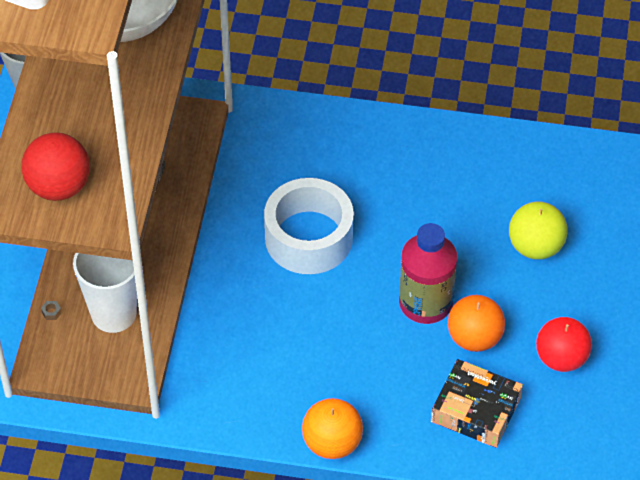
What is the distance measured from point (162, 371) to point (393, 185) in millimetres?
371

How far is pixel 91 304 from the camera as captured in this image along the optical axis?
7.501ft

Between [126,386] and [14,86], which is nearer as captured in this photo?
[126,386]

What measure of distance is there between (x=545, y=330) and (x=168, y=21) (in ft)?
1.734

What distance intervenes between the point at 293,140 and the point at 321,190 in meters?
0.121

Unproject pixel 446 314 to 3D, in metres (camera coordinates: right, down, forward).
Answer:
(0.142, 0.084, 2.358)

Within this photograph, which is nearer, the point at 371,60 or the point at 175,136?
the point at 175,136

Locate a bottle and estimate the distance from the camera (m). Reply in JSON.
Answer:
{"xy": [427, 275], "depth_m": 2.281}

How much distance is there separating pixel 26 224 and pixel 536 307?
0.623 meters

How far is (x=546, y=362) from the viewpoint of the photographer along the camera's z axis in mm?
2297

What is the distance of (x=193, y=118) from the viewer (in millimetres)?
2508

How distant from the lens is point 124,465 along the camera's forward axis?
128.25 inches

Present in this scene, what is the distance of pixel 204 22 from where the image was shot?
378.4 centimetres

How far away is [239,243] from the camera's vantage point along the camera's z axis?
7.940ft

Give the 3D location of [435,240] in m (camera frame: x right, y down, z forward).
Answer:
(0.124, 0.001, 2.263)

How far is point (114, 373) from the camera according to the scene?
90.58 inches

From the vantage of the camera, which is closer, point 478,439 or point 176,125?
point 478,439

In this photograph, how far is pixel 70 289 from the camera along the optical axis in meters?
2.365
